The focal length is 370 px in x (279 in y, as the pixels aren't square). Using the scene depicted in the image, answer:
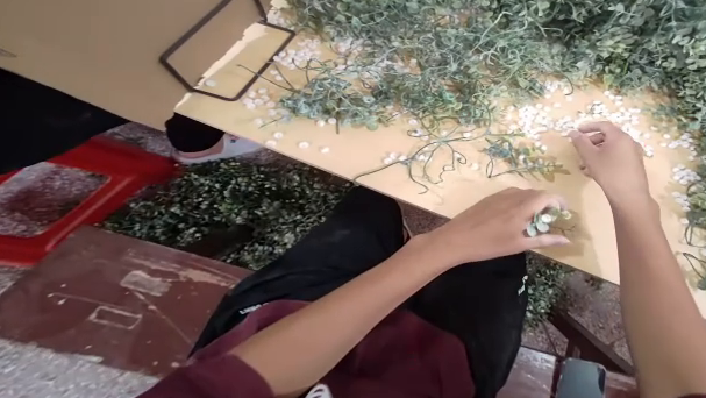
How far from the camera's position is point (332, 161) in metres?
0.440

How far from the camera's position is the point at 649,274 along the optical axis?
1.030 feet

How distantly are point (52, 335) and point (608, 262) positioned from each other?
70.5 centimetres

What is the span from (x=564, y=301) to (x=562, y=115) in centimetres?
97.2

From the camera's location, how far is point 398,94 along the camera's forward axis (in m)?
0.435

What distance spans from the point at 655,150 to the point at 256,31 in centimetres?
58.1

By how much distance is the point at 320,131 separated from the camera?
44.6 cm

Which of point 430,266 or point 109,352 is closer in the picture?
point 430,266

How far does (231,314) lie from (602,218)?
0.496 meters

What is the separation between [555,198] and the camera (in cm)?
35.3

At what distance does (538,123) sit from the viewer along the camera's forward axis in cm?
43.5

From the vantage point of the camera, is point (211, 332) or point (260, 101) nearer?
point (260, 101)

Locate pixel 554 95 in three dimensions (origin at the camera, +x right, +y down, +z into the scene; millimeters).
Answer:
(274, -181, 440)

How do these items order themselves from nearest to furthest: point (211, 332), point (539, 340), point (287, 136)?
point (287, 136)
point (211, 332)
point (539, 340)

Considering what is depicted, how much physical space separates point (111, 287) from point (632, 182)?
69.8 centimetres

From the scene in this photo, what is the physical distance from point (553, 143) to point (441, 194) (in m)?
0.176

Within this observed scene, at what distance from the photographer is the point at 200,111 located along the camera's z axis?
46.6 centimetres

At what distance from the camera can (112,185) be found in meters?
1.139

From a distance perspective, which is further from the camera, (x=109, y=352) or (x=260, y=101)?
(x=109, y=352)

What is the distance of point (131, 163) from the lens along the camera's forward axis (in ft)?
4.056

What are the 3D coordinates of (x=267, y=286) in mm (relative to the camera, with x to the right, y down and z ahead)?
(-97, 137, 584)

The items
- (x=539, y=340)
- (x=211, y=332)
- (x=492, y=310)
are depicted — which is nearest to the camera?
(x=492, y=310)

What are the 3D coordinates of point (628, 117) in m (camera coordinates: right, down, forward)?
(0.390, -0.140, 0.435)
